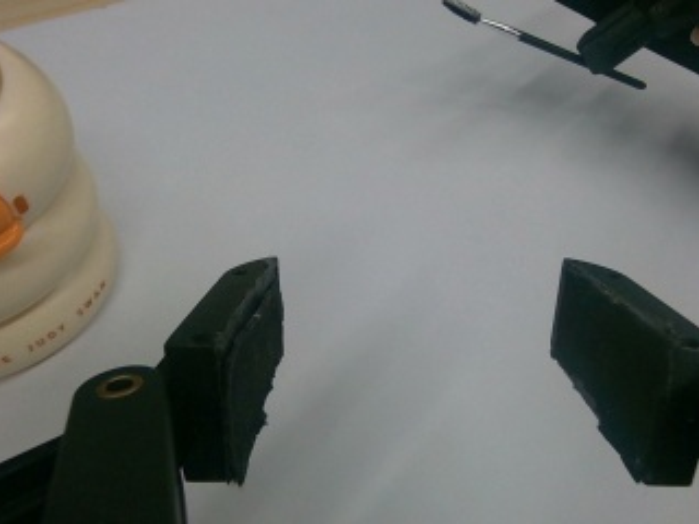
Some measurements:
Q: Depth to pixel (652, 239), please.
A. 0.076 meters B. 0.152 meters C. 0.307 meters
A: C
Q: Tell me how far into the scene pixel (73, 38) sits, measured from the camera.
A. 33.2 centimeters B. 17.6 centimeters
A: A
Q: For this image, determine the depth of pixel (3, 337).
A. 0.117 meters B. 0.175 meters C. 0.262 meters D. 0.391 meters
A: B
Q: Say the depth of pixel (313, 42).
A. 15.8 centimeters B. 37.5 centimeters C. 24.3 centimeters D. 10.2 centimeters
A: B
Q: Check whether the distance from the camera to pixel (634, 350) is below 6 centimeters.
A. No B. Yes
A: A
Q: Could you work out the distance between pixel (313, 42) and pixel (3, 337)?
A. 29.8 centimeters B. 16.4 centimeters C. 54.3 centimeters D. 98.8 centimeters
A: A
